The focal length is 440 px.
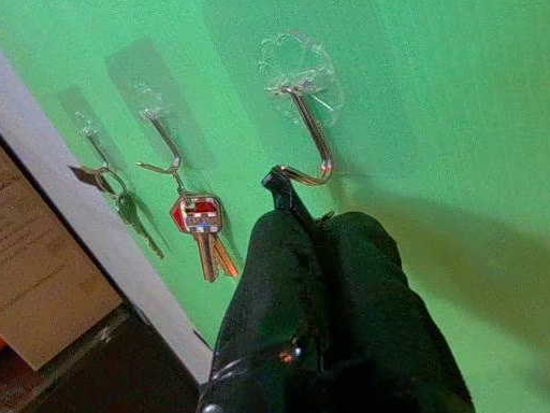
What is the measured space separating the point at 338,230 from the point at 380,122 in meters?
0.026

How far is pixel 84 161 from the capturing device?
1.036 feet

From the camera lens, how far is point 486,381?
0.408ft

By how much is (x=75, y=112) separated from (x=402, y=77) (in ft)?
0.736

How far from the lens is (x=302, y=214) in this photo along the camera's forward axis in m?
0.103

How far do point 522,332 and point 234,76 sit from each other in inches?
3.90

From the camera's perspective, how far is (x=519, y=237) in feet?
0.285

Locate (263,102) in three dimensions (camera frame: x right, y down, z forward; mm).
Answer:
(-3, -29, 119)

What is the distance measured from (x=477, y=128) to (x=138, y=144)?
169mm

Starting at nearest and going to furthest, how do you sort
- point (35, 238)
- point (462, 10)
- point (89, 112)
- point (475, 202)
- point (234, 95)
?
point (462, 10)
point (475, 202)
point (234, 95)
point (89, 112)
point (35, 238)

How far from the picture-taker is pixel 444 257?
0.106 meters

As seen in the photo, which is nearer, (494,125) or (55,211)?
(494,125)

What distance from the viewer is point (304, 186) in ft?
0.423

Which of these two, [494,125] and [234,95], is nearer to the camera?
[494,125]

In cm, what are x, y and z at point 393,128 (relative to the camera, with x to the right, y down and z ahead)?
(2.5, -1.7, 9.2)

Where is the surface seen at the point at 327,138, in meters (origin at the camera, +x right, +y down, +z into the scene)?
(0.013, -0.017, 0.110)

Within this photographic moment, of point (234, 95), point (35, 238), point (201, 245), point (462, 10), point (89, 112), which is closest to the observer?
point (462, 10)

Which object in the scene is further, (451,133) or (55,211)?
(55,211)

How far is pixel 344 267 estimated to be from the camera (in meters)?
0.082

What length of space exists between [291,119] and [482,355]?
83mm

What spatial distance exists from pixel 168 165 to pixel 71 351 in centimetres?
59.0

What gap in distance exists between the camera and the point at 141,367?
70.1 cm

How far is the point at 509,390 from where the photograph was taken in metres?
0.119
